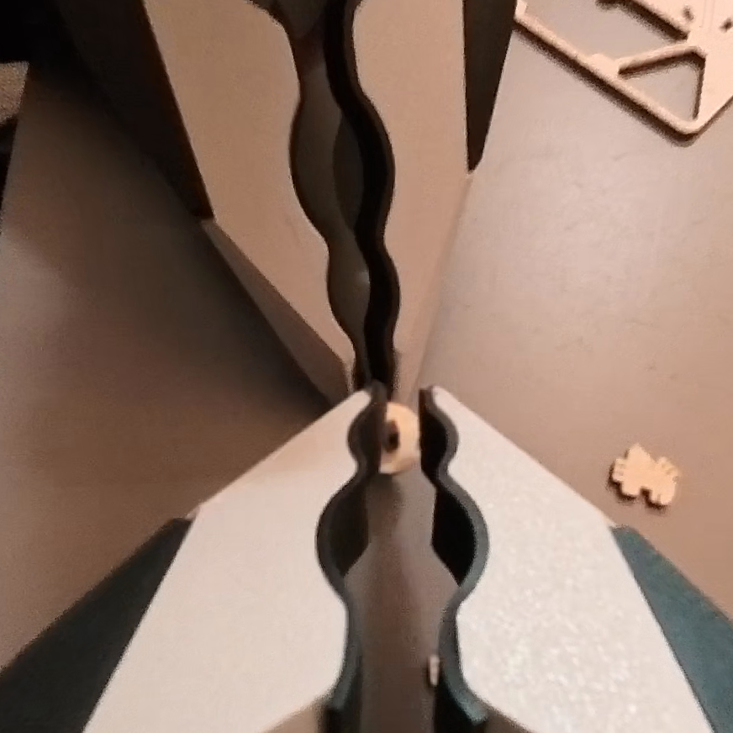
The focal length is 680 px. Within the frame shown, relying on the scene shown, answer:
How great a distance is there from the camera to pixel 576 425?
0.181 meters

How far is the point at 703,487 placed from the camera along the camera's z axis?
171 mm

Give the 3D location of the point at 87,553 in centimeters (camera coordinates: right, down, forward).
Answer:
(-7.1, 5.0, 17.4)

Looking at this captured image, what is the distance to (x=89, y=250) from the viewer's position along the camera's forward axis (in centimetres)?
21.3

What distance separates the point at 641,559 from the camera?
0.275ft

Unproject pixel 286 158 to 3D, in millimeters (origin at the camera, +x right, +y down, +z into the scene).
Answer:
(-16, -41, 148)

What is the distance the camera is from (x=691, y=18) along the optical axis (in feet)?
0.762

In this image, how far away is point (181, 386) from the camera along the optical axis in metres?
0.193

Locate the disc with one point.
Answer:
[398,445]

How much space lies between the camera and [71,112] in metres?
0.235

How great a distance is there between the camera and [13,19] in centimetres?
23.9
